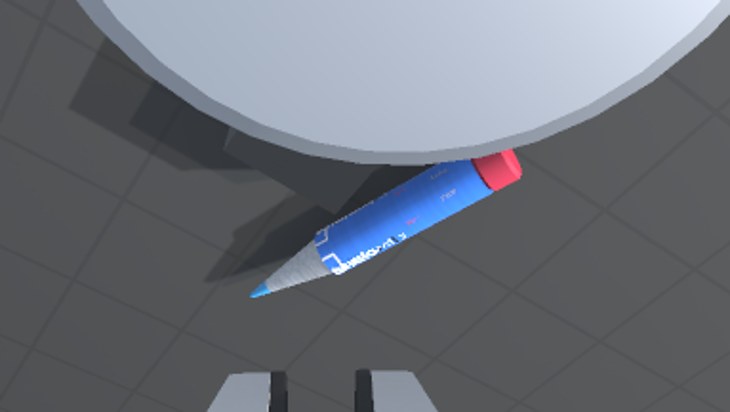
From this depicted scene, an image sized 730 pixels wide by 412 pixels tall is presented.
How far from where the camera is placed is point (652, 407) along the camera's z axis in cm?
27.9

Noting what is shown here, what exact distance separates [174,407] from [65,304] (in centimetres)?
6.0

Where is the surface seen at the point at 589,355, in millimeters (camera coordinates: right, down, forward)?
(78, 52, 263)

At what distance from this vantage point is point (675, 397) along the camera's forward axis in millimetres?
276

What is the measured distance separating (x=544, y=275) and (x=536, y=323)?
21mm

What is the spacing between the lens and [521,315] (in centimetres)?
25.1

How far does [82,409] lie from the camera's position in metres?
0.281

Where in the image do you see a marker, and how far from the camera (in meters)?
(395,218), 0.211 meters

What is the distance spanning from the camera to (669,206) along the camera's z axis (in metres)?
0.225

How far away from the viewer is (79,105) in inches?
8.06

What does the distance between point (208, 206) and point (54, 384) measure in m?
0.106

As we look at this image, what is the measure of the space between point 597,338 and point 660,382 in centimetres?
3.4

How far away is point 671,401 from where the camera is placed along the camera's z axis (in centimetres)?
27.7

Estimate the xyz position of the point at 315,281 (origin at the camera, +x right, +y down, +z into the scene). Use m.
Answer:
(-0.016, 0.024, 0.242)

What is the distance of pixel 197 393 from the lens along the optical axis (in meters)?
0.275
